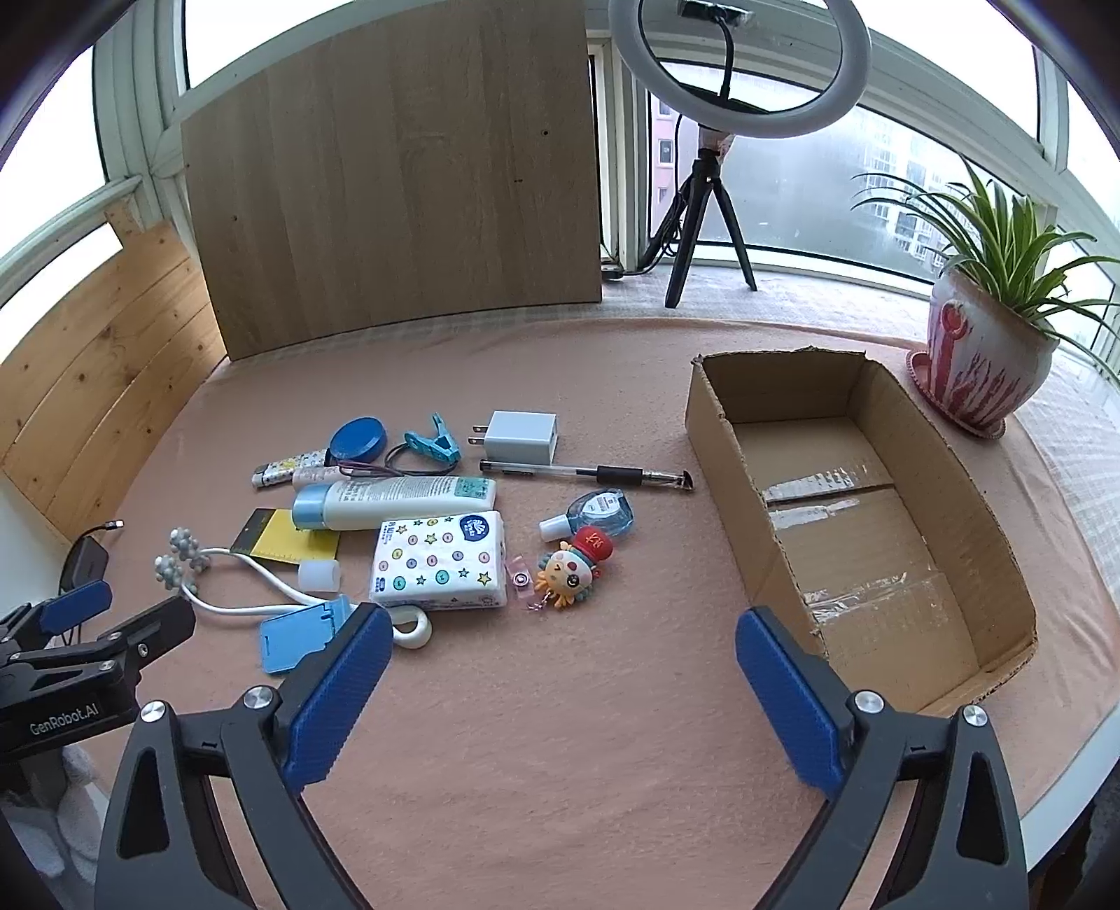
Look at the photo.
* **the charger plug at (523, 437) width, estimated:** 3.7 centimetres
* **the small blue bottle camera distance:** 26.0 centimetres
